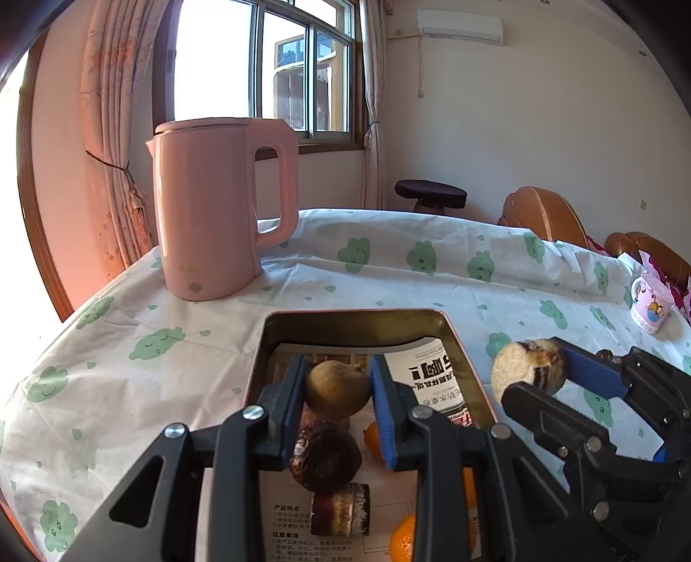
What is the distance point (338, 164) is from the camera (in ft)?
5.92

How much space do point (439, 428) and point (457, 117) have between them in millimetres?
2596

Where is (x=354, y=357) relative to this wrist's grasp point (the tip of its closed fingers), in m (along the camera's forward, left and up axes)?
(0.096, -0.014, -0.019)

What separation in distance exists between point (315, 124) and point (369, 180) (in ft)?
2.54

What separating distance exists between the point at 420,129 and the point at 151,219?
2.29 meters

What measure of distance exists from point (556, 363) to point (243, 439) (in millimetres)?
129

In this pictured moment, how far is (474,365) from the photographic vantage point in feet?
0.71

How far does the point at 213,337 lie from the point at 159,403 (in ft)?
0.30

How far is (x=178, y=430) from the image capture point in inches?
2.49

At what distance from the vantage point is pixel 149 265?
32.6cm

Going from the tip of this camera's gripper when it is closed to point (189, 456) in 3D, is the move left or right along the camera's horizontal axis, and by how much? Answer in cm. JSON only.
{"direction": "left", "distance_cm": 4.4}

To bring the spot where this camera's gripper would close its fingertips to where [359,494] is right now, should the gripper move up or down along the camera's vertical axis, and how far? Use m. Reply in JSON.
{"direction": "down", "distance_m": 0.064}

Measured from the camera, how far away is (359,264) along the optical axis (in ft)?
1.18

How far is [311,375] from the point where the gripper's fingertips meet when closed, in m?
0.03

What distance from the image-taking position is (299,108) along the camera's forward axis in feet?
4.65

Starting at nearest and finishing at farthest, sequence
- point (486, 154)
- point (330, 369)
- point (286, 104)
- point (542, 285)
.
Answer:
point (330, 369) → point (542, 285) → point (286, 104) → point (486, 154)

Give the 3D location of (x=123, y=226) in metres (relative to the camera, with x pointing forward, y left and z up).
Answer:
(0.588, 0.654, 0.212)

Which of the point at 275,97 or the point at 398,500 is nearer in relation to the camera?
the point at 398,500

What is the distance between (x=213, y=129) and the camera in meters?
0.21

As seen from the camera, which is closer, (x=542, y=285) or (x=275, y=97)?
(x=542, y=285)

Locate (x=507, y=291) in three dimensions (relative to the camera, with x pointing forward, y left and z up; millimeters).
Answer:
(321, -242, 6)

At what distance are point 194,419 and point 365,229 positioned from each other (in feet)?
1.05

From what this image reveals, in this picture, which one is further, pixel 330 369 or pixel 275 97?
pixel 275 97

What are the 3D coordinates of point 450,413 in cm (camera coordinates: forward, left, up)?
(17.0, -8.3, -8.7)

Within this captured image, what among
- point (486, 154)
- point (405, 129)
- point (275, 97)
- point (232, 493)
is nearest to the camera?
point (232, 493)

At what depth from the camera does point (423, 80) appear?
5.646 ft

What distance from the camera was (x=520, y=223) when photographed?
1.37 meters
